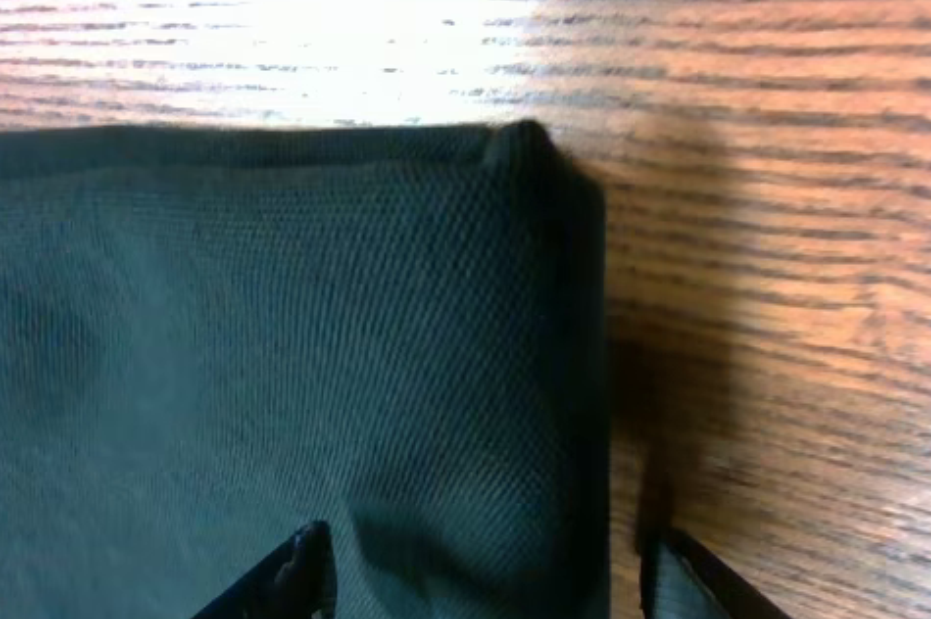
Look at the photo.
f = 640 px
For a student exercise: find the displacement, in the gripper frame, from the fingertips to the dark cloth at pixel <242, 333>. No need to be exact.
Looks like 4 cm left, 3 cm up and 2 cm forward.

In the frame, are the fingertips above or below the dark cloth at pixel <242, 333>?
In the frame, the fingertips are below the dark cloth at pixel <242, 333>.

